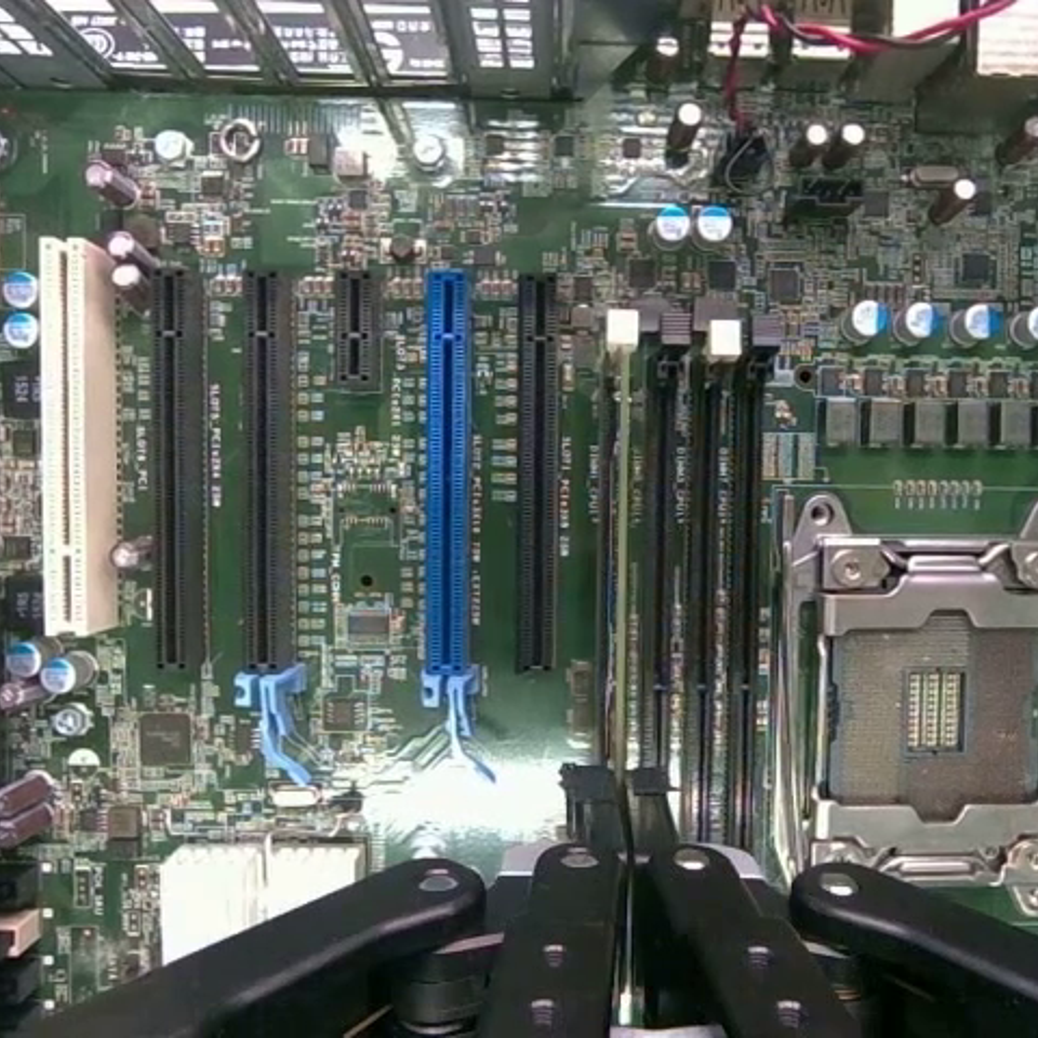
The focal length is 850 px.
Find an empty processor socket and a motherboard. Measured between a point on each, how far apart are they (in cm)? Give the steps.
Empty processor socket: at (939, 671), depth ≈ 20.1 cm
Motherboard: at (370, 457), depth ≈ 19.7 cm
Difference in the image plane ≈ 14.3 cm
Depth difference = 20.1 - 19.7 = 0.4 cm
Total distance = sqrt(difference in the image plane^2 + depth difference^2) = sqrt(14.3^2 + 0.4^2) = 14.3 cm
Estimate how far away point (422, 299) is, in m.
0.196
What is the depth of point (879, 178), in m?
0.199
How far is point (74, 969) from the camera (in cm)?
19.9
